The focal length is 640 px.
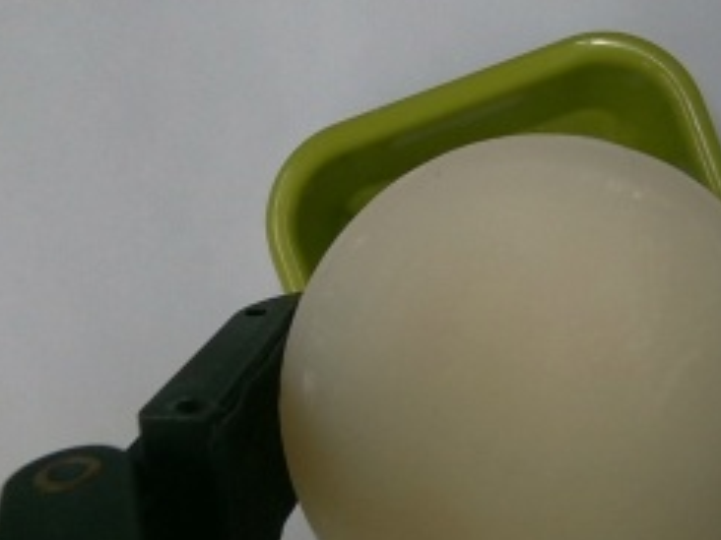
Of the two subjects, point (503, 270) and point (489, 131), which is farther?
point (489, 131)

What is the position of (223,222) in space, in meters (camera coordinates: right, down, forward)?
(-0.035, -0.012, 0.177)

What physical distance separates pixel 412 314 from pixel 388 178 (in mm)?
84

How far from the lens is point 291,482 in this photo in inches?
3.22

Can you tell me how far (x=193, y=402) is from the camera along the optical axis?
0.228ft

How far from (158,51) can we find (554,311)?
154 millimetres

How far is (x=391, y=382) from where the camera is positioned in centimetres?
6.8

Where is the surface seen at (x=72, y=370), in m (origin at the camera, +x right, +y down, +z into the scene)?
(-0.075, 0.027, 0.183)

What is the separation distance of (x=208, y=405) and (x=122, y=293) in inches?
4.85

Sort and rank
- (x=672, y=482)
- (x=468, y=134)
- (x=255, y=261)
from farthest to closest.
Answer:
(x=255, y=261)
(x=468, y=134)
(x=672, y=482)

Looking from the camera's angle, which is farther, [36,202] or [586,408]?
[36,202]

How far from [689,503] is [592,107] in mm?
100

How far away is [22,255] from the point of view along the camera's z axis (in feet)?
0.619

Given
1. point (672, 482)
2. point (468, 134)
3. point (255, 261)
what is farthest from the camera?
point (255, 261)

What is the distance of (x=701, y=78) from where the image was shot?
5.95 inches

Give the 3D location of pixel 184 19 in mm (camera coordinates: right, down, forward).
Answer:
(-46, -67, 183)

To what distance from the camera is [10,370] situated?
18.7cm

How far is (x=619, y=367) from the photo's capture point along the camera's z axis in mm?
61

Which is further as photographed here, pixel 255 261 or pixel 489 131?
pixel 255 261

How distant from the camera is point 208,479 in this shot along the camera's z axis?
2.58 inches

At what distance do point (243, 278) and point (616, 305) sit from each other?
0.125m

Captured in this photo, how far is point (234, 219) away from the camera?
0.176 metres

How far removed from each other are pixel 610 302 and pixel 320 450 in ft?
0.117
